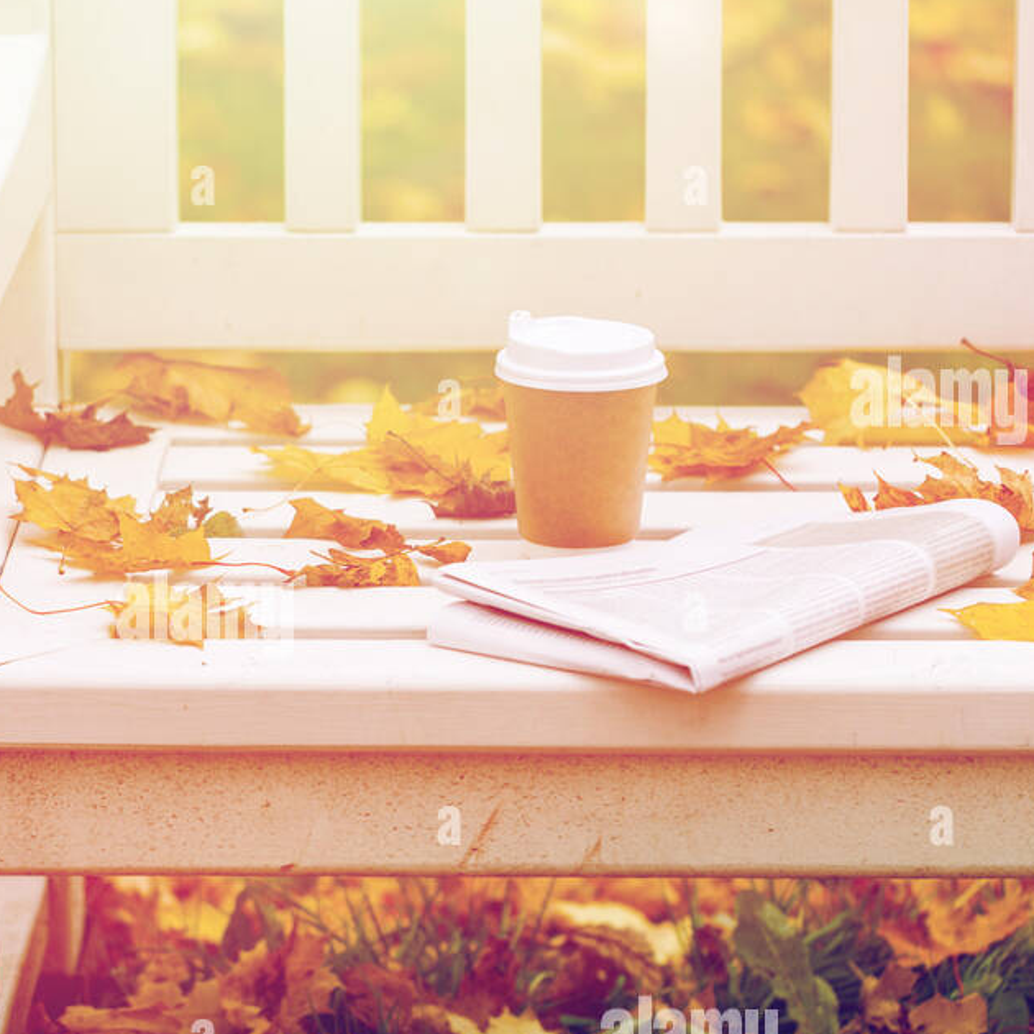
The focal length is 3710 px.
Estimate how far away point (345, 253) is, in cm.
235.4
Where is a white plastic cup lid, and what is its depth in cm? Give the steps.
Pixel: (576, 353)
Edge pixels: (498, 353), (662, 358)
Size in pixels = sqrt((662 - 498)^2 + (358 - 353)^2) = 164 px
Physical size ≈ 8.6 cm
Depth = focal length * physical size / size in pixels = 3710 * 8.6 / 164 = 194.5 cm
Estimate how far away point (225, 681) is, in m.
1.782
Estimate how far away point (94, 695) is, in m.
1.788
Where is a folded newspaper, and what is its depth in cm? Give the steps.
Pixel: (722, 590)
Edge pixels: (427, 637), (1016, 547)
Size in pixels = sqrt((1016 - 427)^2 + (637 - 547)^2) = 596 px
Physical size ≈ 29.5 cm
Depth = focal length * physical size / size in pixels = 3710 * 29.5 / 596 = 183.6 cm
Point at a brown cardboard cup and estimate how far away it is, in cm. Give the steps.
Pixel: (580, 425)
Edge pixels: (573, 315), (581, 547)
Size in pixels = sqrt((581 - 573)^2 + (547 - 315)^2) = 232 px
Physical size ≈ 12.2 cm
Depth = focal length * physical size / size in pixels = 3710 * 12.2 / 232 = 195.1 cm
